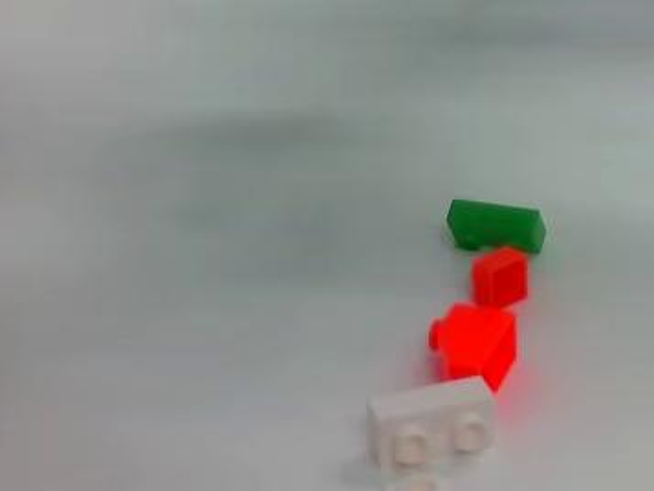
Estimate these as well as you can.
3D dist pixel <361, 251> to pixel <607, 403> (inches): 4.6
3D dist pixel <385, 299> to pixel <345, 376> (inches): 1.8
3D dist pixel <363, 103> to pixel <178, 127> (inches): 3.5
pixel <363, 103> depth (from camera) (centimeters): 53.8
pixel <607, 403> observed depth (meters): 0.311
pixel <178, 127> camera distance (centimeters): 52.8
